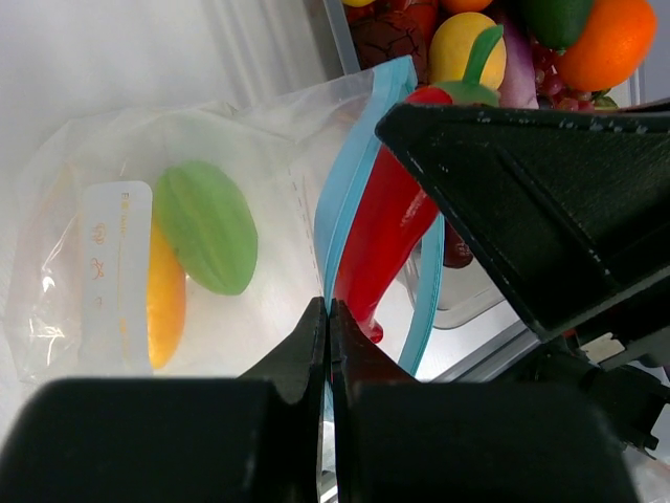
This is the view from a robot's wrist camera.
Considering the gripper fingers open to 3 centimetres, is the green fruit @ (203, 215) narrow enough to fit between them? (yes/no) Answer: no
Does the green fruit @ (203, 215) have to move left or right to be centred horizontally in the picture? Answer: right
